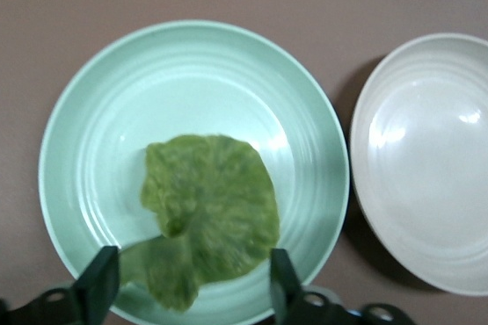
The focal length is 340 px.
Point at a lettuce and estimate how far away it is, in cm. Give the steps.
Location: (207, 187)
Edges: (184, 310), (226, 136)
Size in the image = sqrt((226 - 184)**2 + (310 - 136)**2) = 179 px
Actual size ~ 10.9 cm
Distance from the camera = focal length * actual size / size in the image = 340 * 10.9 / 179 = 20.7 cm
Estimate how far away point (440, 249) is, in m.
0.261
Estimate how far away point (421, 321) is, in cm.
25.6
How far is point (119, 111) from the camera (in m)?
0.225
